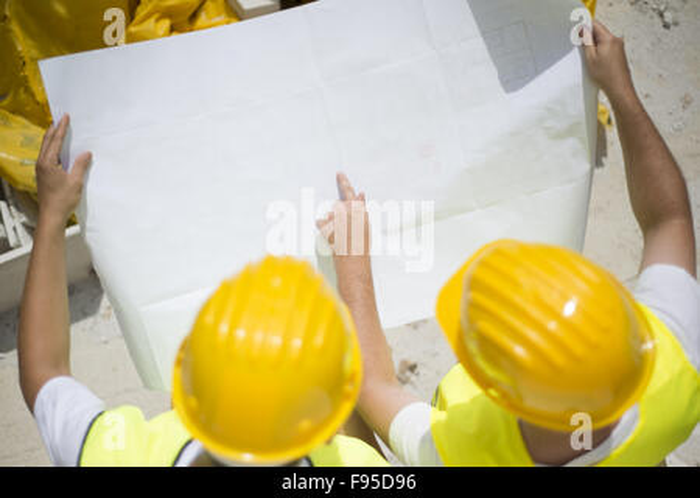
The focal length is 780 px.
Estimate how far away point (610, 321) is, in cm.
97.4
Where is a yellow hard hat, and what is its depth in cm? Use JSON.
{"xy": [548, 333], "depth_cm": 96.7}
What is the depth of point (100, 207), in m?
1.42
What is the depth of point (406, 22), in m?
1.51
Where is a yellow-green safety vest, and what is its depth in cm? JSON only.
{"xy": [171, 439], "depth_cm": 112.1}
